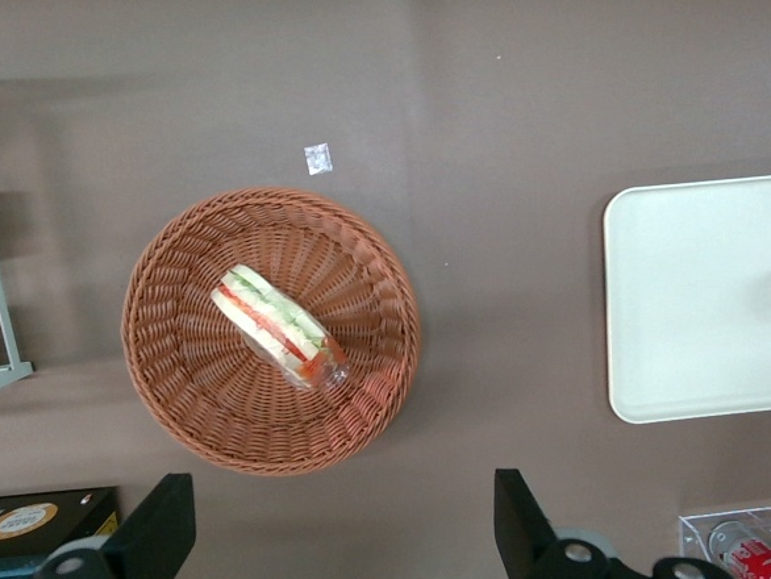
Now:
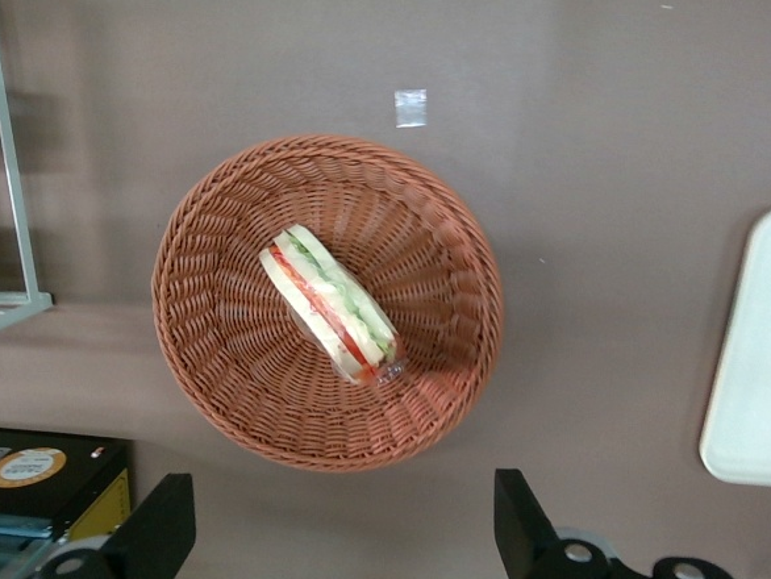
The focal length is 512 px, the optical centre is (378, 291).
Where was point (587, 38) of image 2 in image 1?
[444, 88]
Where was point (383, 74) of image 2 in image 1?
[292, 136]
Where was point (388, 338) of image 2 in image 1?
[321, 337]
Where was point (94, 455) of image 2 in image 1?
[83, 502]
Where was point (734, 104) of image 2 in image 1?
[565, 121]
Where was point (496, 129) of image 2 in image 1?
[389, 165]
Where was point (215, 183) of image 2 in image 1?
[165, 240]
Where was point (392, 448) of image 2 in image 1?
[348, 441]
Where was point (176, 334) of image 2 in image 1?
[148, 374]
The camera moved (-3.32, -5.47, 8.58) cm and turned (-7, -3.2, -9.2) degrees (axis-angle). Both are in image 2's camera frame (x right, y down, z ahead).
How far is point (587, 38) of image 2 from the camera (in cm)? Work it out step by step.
Same point in image 1: (444, 88)
Lens distortion: small
Corrected for the turn = (444, 88) rotated by (7, 3.2, 9.2) degrees = (517, 26)
Disparity in x = 517 - 587 = -70 px
Pixels from centre = 517 - 378 = 139 px
Depth = (focal length · move right - pixels from centre · move ahead) / disparity = (512 · (-3.32) - 139 · 8.58) / (-70) = (-1699.84 - 1192.62) / (-70) = -2892.46 / (-70) = 41.3 cm
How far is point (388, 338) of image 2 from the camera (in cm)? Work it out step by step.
Same point in image 1: (321, 337)
Lens distortion: small
Corrected for the turn = (321, 337) rotated by (7, 3.2, 9.2) degrees = (348, 267)
Disparity in y = 267 - 338 = -71 px
Pixels from centre = 267 - 291 = -24 px
Depth = (focal length · move down - pixels from centre · move ahead) / disparity = (512 · (-5.47) - (-24) · 8.58) / (-71) = (-2800.64 - (-205.92)) / (-71) = -2594.72 / (-71) = 36.5 cm
